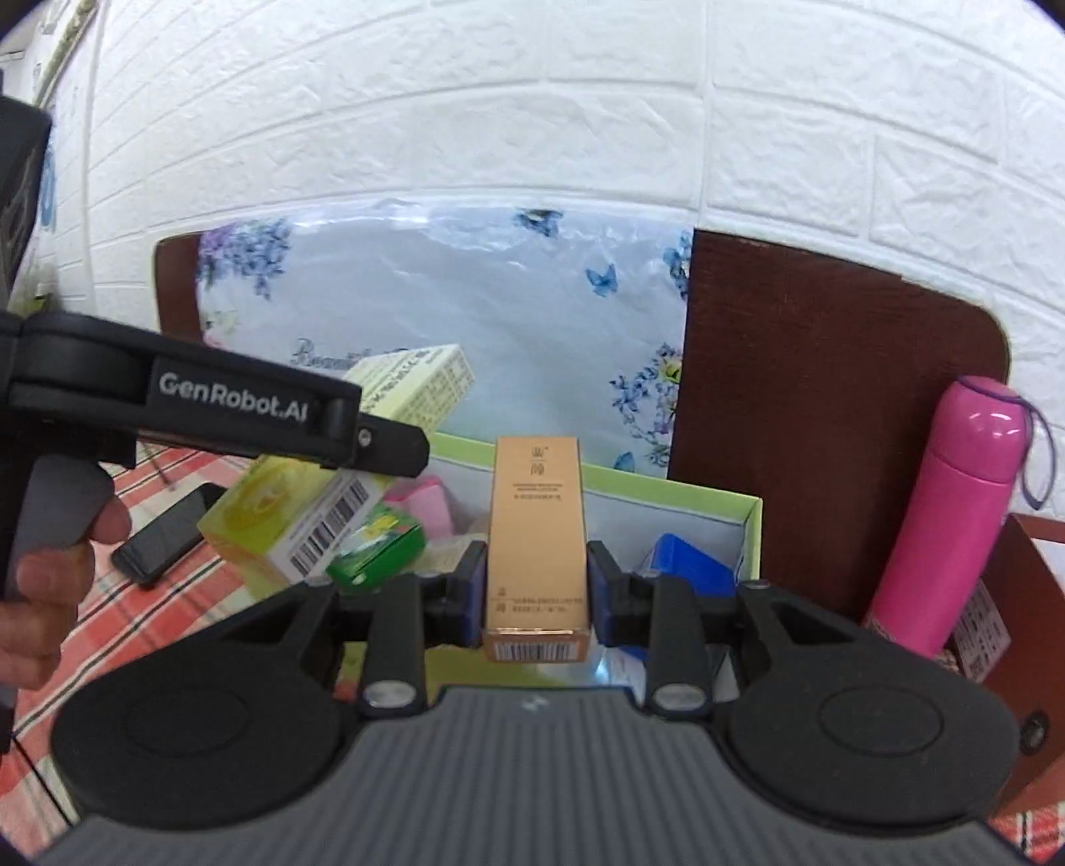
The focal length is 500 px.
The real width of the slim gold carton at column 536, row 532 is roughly 3 cm.
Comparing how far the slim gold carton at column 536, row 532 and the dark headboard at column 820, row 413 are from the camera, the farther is the dark headboard.
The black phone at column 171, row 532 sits 35 cm from the camera.
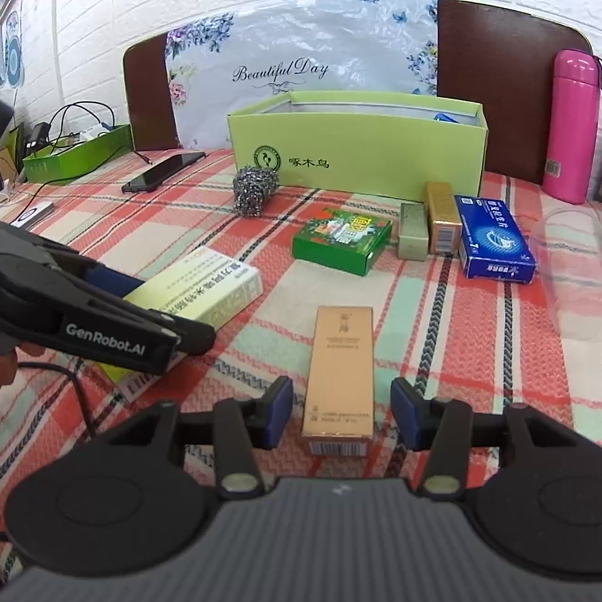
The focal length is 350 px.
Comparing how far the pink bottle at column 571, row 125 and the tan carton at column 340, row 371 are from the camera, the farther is the pink bottle.
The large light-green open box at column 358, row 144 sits 32 cm from the camera.
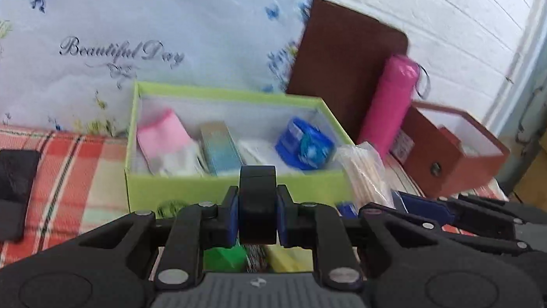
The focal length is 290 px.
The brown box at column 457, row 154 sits 40 cm from the camera.
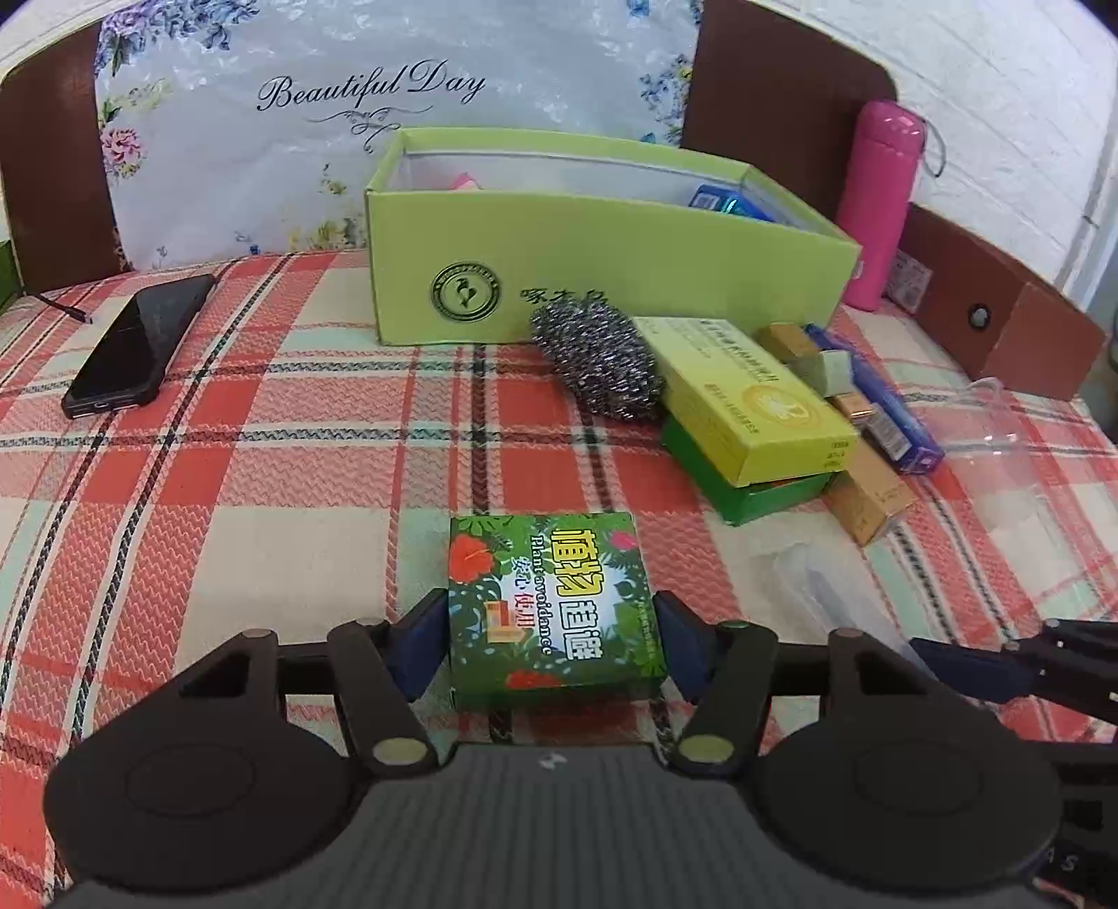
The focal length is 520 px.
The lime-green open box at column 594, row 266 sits 25 cm from the camera.
